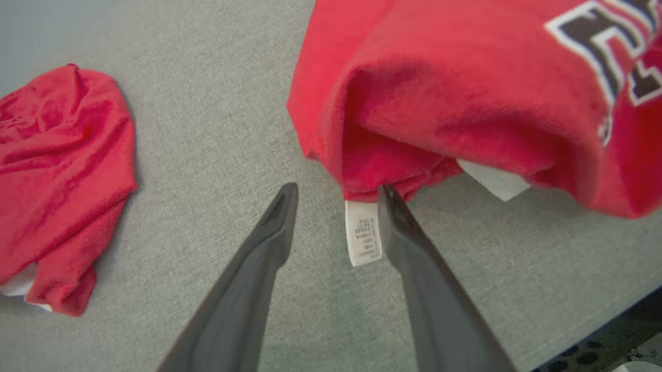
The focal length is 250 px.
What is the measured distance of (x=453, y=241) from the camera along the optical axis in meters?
0.138

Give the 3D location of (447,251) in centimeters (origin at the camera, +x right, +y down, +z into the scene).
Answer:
(6.4, 4.1, 13.7)

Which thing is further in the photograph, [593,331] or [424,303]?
[593,331]

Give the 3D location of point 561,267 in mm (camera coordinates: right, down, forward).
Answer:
(123, 49, 128)

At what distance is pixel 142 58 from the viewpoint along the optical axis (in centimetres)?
22.4

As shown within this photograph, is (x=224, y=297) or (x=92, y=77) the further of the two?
(x=92, y=77)

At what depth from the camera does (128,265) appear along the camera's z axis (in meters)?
0.161

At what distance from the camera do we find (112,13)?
0.272 m

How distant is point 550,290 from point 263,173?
0.573 feet

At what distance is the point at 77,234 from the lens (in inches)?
5.94

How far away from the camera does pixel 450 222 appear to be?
0.140 m

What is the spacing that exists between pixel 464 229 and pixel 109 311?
8.93 inches

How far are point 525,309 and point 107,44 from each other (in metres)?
0.416

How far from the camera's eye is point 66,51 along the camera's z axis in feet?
0.883

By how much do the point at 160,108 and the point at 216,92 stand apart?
0.051 meters

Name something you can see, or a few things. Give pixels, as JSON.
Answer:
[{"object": "white care label", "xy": [363, 233]}]

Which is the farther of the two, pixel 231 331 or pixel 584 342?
pixel 584 342

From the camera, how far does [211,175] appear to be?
0.168 meters
